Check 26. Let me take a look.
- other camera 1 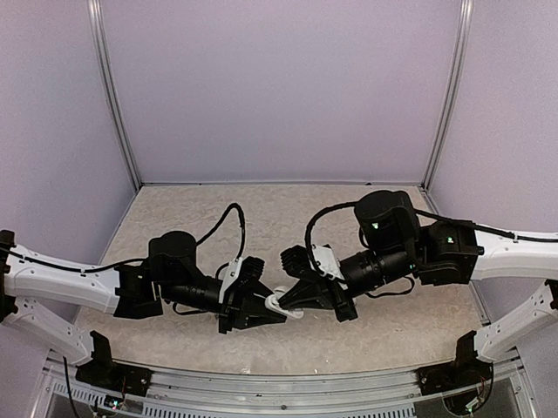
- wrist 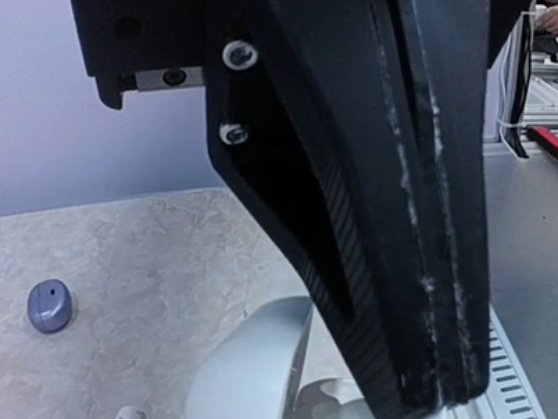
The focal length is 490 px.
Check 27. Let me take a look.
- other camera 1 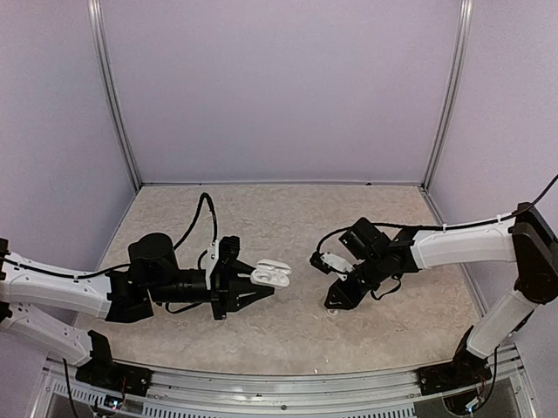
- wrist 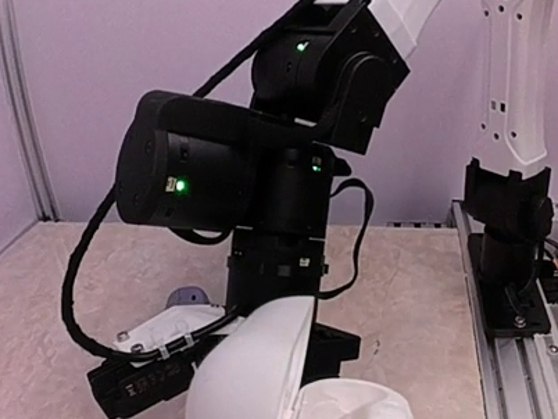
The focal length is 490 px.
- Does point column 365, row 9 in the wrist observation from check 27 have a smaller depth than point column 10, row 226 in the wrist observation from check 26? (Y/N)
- Y
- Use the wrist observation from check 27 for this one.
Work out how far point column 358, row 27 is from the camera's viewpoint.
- Approximately 25.5 centimetres
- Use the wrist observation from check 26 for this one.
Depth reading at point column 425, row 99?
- Approximately 5.7 centimetres
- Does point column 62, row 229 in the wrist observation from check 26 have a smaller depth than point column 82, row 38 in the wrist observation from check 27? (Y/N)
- Y
